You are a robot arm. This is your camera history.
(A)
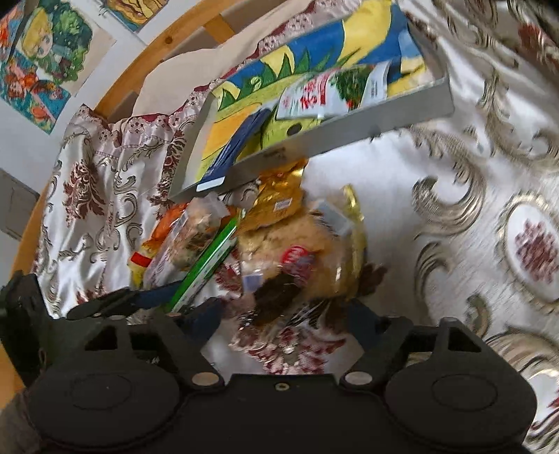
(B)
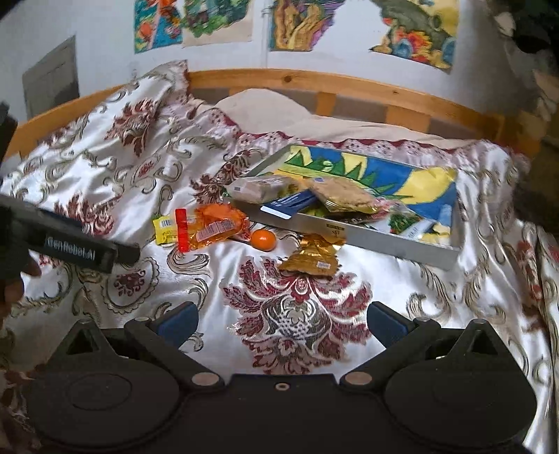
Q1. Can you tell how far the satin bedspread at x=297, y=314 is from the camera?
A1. About 0.266 metres.

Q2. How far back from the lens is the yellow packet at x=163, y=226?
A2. About 0.343 metres.

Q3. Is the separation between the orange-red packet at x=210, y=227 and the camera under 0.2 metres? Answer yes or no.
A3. No.

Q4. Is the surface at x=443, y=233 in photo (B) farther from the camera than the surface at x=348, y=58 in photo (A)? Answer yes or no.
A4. Yes.

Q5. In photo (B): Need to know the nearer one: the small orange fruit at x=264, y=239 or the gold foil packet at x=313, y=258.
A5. The gold foil packet.

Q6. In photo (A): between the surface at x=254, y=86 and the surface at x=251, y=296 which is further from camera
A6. The surface at x=254, y=86.

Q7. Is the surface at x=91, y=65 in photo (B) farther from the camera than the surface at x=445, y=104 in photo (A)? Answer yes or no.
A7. Yes.

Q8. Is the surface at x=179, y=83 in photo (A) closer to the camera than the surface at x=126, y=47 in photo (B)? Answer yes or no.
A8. Yes.

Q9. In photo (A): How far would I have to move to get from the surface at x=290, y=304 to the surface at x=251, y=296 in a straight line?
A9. About 0.036 metres.

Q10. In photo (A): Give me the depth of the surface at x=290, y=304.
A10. About 0.194 metres.

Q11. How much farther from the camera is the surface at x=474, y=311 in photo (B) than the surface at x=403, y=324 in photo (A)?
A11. 0.159 metres.

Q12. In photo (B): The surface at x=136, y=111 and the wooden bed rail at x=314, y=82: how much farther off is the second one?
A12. About 0.113 metres.

